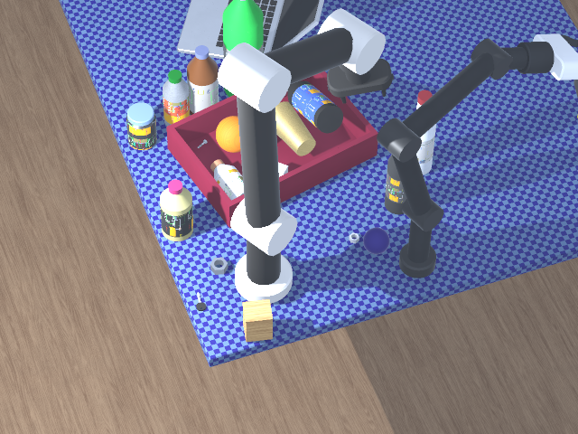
**What depth does the camera see the bottle at pixel (202,80) at? I need it in metres. Roughly is fine. Tell me briefly.**
Roughly 4.4 m.

**Looking at this photo, would you say pixel (122,166) is nearer to the camera than the ball at pixel (376,240)? Yes or no?**
No

**Measure the straight-line distance from the bottle at pixel (202,80) to the ball at pixel (376,240). I need it in metres. Roughly is fine. Tell me briefly.**
I'd say 0.5 m.

**How far does the camera sit from the jar at pixel (141,126)? I need it in metres. Roughly is fine. Tell me briefly.**
It's about 4.3 m away.

**Estimate the distance that separates the jar at pixel (141,126) and pixel (218,150). I need it in metres. Roughly is fine. Tell me briefly.**
0.2 m or so.

**Give me the direct distance from pixel (122,166) to pixel (243,87). I need it in metres. Roughly is fine. Tell me briefly.**
I'd say 1.7 m.

